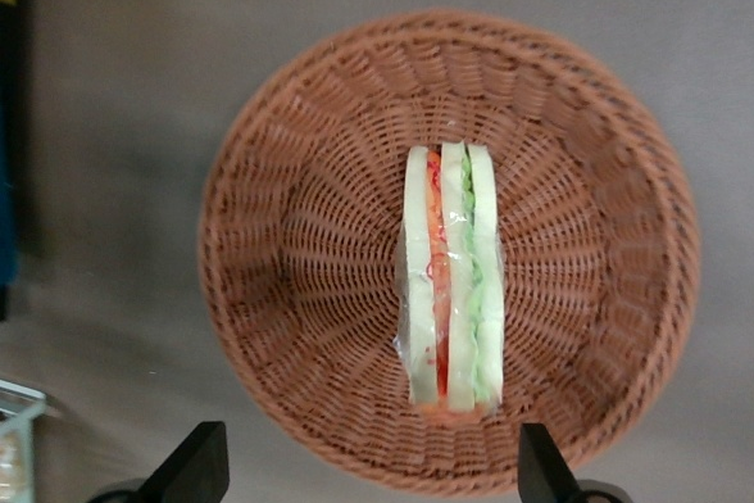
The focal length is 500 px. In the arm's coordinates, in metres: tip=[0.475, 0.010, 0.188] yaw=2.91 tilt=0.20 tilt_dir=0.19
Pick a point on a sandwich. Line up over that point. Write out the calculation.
Sandwich: at (452, 297)
Spot straight below the gripper: (418, 338)
Error right in the picture: about 0.016 m
Error up in the picture: about 0.019 m
Picture right, in the arm's axes = (cos(yaw), sin(yaw)) = (cos(2.91), sin(2.91)) = (-0.973, 0.230)
Picture up, in the arm's axes = (-sin(yaw), cos(yaw)) = (-0.230, -0.973)
Move = error right * picture right + error up * picture up = 0.016 * (-0.973, 0.230) + 0.019 * (-0.230, -0.973) = (-0.020, -0.015) m
Target = tip + move = (0.475, 0.010) + (-0.020, -0.015) = (0.455, -0.005) m
Distance to move = sqrt((-0.020)^2 + (-0.015)^2) = 0.025 m
Already lined up (within 0.02 m)? 0.025 >= 0.02, so no
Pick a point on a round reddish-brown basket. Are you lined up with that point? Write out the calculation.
Round reddish-brown basket: at (296, 279)
Spot straight below the gripper: (418, 338)
Error right in the picture: about -0.105 m
Error up in the picture: about -0.001 m
Picture right, in the arm's axes = (cos(yaw), sin(yaw)) = (cos(2.91), sin(2.91)) = (-0.973, 0.230)
Picture up, in the arm's axes = (-sin(yaw), cos(yaw)) = (-0.230, -0.973)
Move = error right * picture right + error up * picture up = -0.105 * (-0.973, 0.230) + (-0.001) * (-0.230, -0.973) = (0.102, -0.023) m
Target = tip + move = (0.475, 0.010) + (0.102, -0.023) = (0.577, -0.013) m
Distance to move = sqrt(0.102^2 + (-0.023)^2) = 0.105 m
Lined up (within 0.02 m)? 0.105 >= 0.02, so no
